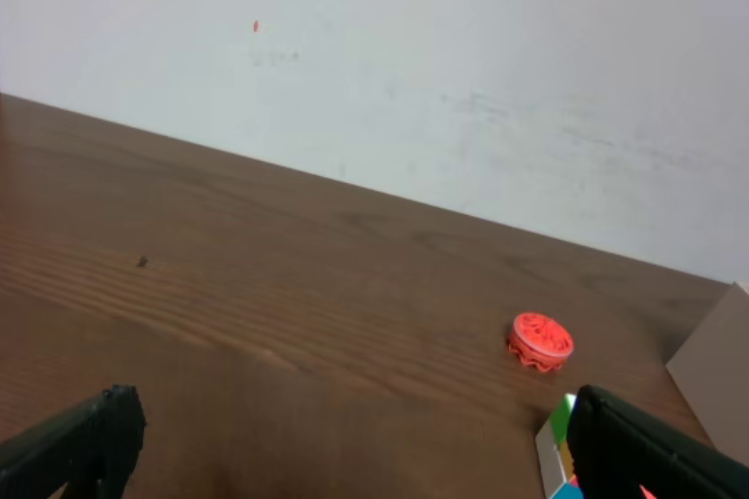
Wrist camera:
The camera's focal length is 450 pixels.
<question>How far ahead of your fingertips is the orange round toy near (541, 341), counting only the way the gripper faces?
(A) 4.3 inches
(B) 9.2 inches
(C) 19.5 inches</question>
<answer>B</answer>
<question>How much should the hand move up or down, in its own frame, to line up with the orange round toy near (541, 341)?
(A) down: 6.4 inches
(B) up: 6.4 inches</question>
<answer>A</answer>
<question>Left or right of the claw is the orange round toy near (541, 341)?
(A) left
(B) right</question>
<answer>B</answer>
